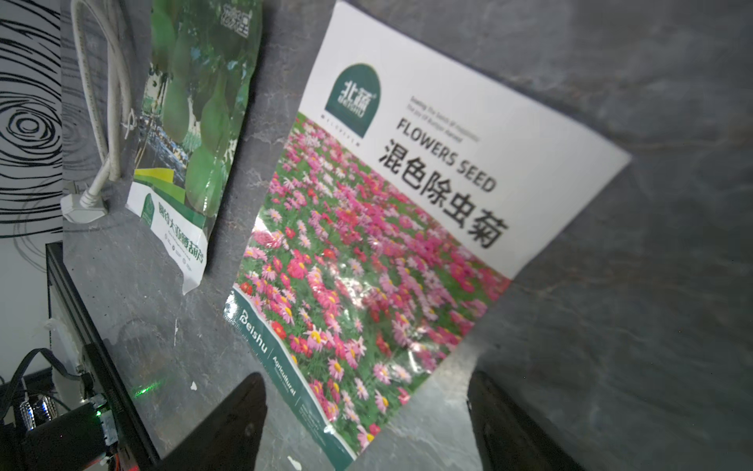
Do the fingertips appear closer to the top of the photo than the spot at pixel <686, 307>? no
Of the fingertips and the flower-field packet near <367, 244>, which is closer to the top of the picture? the flower-field packet near <367, 244>
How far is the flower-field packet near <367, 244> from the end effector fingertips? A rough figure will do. approx. 5 centimetres
